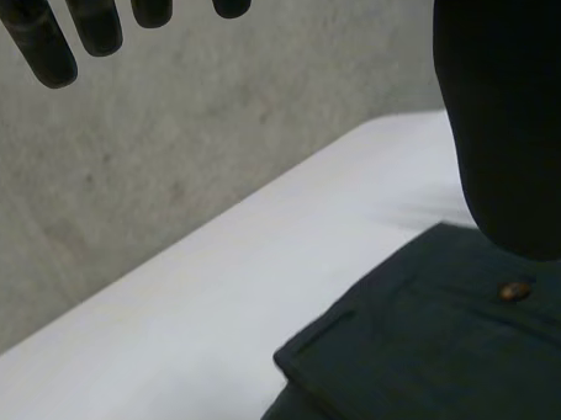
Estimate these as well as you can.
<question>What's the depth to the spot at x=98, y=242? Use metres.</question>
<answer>0.692 metres</answer>
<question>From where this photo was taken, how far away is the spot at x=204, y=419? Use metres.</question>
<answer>0.371 metres</answer>
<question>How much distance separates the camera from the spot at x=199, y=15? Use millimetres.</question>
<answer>752 millimetres</answer>
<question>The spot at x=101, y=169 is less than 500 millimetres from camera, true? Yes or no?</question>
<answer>no</answer>
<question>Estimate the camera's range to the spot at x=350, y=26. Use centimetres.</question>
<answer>94.0 centimetres</answer>
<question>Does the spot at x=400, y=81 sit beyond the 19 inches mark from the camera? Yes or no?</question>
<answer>yes</answer>
